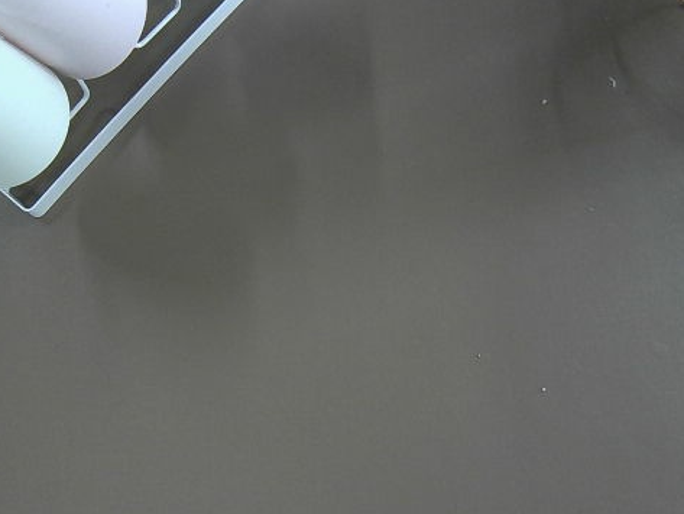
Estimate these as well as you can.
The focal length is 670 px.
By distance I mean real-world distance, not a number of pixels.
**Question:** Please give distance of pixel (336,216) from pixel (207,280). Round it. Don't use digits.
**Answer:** Nine centimetres

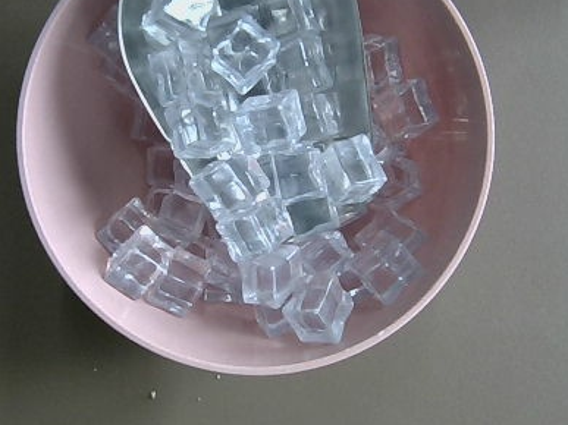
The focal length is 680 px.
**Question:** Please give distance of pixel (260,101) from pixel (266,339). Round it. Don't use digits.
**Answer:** Eleven centimetres

